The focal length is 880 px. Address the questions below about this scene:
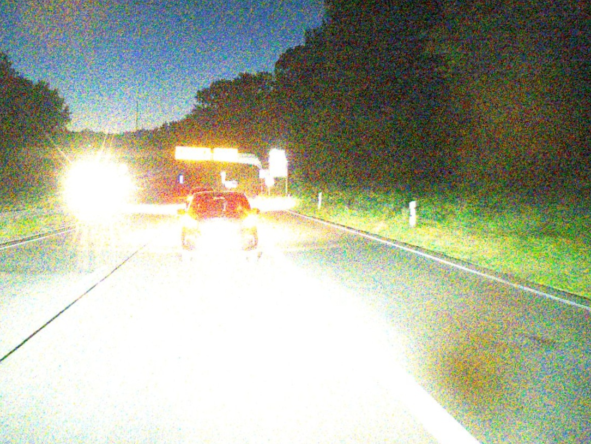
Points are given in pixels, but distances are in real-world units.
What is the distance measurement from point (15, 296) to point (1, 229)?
50.9 feet

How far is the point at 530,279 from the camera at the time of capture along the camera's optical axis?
15565 mm

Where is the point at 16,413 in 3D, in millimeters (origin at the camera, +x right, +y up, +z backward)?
(-1937, -1265, -6048)

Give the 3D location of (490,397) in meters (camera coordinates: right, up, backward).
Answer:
(1.44, -1.24, -6.70)

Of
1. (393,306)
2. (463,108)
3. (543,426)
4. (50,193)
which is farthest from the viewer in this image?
(50,193)

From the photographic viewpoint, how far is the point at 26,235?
97.7 ft

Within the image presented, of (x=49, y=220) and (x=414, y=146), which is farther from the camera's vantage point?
(x=414, y=146)

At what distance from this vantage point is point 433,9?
35.6m

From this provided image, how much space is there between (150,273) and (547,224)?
36.8 ft

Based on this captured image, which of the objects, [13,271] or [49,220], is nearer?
[13,271]

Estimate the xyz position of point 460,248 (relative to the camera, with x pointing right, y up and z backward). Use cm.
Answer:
(401, -60, -2170)

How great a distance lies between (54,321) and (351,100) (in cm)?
3771

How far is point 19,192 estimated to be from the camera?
35.9 meters

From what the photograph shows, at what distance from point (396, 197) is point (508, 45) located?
1719 cm

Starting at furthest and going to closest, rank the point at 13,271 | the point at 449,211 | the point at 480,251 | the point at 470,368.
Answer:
the point at 449,211 → the point at 480,251 → the point at 13,271 → the point at 470,368

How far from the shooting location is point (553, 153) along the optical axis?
76.0 feet

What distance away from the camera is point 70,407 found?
6.35 m

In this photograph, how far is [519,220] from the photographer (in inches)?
941

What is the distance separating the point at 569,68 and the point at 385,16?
1602 centimetres

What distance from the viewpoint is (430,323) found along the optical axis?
10.3 m

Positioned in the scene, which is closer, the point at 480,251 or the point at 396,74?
the point at 480,251

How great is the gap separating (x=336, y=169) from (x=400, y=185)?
863 inches

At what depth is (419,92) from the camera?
37.9 meters
